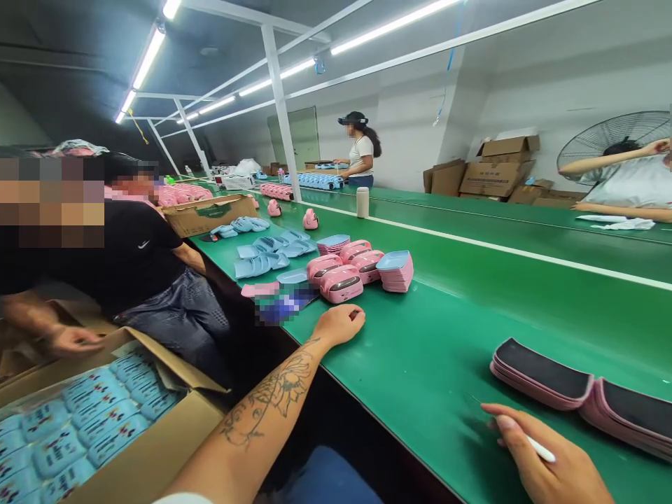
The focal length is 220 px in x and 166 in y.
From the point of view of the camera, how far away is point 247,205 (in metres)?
1.13

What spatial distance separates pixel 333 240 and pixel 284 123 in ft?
3.59

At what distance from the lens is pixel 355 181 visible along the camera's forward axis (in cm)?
211.6

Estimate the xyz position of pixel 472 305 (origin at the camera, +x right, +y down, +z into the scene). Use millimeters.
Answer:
(348, 182, 576)

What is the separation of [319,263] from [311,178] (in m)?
1.62

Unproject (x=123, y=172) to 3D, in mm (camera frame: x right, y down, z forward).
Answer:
(-1086, -538, 1086)

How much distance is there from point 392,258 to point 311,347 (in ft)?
1.09

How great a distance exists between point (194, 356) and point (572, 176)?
2.06 m

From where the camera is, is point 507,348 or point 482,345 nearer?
point 507,348

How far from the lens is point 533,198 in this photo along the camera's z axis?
2.58 m

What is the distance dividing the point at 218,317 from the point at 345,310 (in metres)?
0.60

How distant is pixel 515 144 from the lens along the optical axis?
2.21 meters

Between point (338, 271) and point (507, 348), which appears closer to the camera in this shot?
point (507, 348)

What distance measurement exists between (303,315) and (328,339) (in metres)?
0.14

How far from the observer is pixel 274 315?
21.30 inches

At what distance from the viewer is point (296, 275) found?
0.68 metres

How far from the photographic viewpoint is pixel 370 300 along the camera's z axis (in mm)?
588

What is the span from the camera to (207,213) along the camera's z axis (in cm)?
102.6

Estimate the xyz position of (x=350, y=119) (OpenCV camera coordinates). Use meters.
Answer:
(0.113, -1.413, 1.788)

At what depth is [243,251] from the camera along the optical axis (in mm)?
823
